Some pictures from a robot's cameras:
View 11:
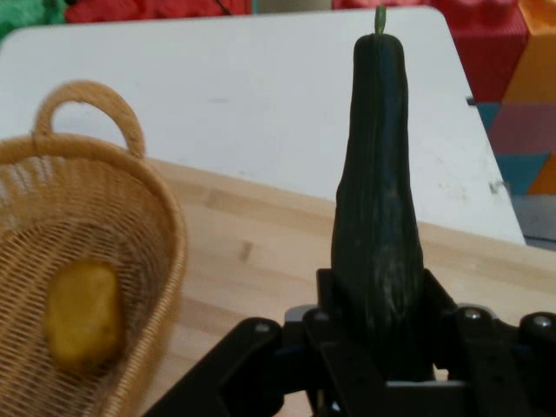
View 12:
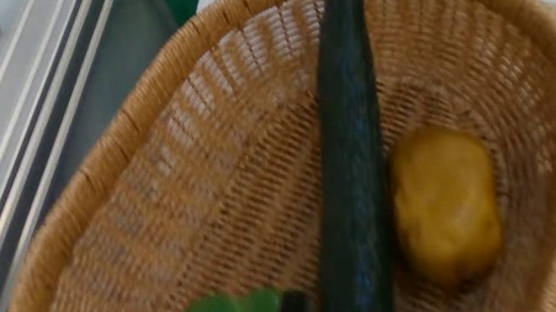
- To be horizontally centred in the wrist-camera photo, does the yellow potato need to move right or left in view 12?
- left
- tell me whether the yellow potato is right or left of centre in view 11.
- left
